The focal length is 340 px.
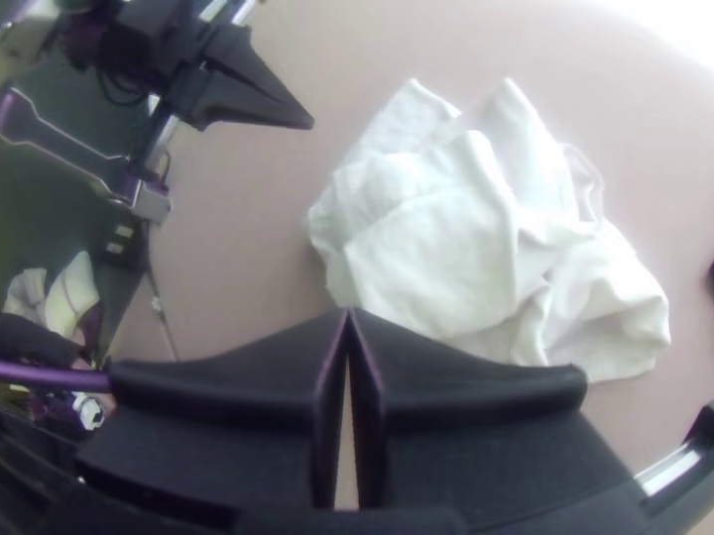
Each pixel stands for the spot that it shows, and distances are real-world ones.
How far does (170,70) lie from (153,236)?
49.5 cm

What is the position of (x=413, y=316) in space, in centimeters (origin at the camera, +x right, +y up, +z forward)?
(2.9, -2.6, 17.4)

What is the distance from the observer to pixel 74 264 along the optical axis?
168.3 cm

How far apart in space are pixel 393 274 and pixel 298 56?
0.43m

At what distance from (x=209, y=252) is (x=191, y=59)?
33.3cm

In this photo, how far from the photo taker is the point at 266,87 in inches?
7.32

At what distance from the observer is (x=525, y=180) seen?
168 millimetres

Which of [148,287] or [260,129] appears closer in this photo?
[260,129]

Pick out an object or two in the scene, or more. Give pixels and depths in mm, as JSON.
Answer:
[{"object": "shirt", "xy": [459, 239], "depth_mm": 160}]

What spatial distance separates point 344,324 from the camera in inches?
3.24

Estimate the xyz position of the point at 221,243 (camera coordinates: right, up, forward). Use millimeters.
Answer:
(-186, 30, 442)

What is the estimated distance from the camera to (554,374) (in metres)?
0.04

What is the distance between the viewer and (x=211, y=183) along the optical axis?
0.48 m

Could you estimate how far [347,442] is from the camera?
0.30 meters

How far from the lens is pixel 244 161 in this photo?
0.45 m

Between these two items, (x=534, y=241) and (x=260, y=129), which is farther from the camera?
(x=260, y=129)

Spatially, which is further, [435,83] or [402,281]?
[435,83]

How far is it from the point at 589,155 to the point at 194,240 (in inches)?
20.33
